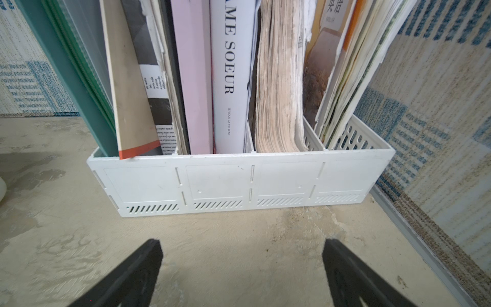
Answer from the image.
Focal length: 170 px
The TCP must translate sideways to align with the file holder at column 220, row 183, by 0.026 meters left.
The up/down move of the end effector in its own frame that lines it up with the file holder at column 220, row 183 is 0.030 meters down.
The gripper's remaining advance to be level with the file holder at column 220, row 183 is 0.099 meters.
